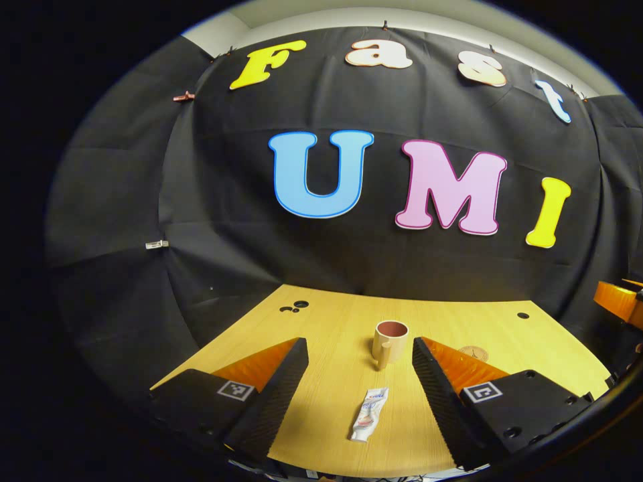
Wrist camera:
How far is it from the cup at pixel 389,343 over to the spot at pixel 414,112? Round it. 28in
Which is closer: the spot at pixel 242,379, the spot at pixel 530,172? the spot at pixel 242,379
Depth to the cup at pixel 389,343, please. Round it. 15in
Range to the spot at pixel 218,265? Round it. 30in
does the spot at pixel 223,187 exceed 50in in distance from the camera
Answer yes or no. no
